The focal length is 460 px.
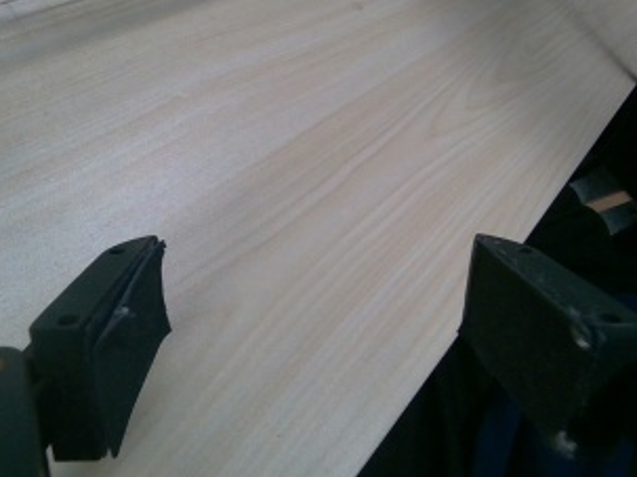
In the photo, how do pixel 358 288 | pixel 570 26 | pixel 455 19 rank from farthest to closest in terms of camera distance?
1. pixel 570 26
2. pixel 455 19
3. pixel 358 288

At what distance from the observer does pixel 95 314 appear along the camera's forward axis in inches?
2.63

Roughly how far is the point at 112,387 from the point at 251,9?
18.9cm

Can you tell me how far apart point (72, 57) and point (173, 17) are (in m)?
0.049

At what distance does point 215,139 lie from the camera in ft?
0.568

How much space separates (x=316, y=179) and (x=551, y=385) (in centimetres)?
12.9

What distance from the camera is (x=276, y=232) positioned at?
17.2cm

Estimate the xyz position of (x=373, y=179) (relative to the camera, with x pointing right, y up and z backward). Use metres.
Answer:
(0.024, 0.026, -0.207)

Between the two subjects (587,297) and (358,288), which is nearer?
(587,297)

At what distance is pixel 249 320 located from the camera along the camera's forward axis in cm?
15.5

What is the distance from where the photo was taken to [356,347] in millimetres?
172

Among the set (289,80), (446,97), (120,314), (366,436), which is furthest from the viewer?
(446,97)

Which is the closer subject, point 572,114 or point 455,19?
point 455,19

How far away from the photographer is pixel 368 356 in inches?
6.84

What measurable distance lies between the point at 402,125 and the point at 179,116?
0.112m

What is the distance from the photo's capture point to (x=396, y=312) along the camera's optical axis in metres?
0.187

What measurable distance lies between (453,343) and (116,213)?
143mm

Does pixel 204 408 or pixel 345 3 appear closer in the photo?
pixel 204 408

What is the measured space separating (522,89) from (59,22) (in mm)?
262

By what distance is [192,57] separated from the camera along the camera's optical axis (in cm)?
18.2

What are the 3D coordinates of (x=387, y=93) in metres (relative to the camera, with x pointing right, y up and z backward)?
(0.034, 0.073, -0.233)

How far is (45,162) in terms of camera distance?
0.454 ft

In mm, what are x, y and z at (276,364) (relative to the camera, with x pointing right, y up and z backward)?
(-15, -43, -154)
